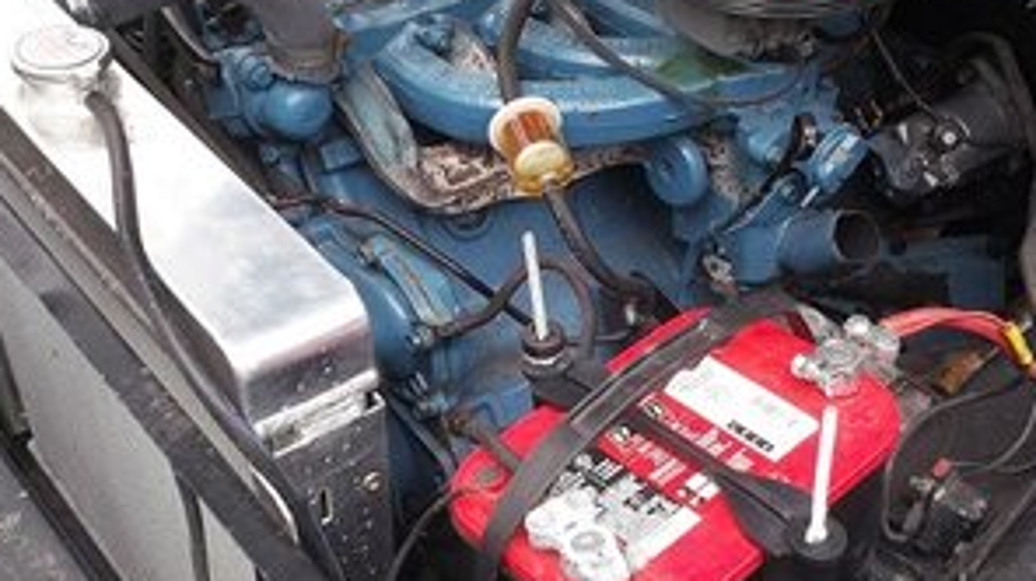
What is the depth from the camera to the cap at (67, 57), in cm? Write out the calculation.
Opposite edges: (12, 50), (111, 60)
Actual span across the view ≈ 6.4 cm
Apparent span = √((111 - 12)² + (60 - 50)²) = 100 px
Focal length ≈ 1540 px
Depth = focal length × actual span / apparent span = 1540 × 6.4 / 100 = 98.6 cm
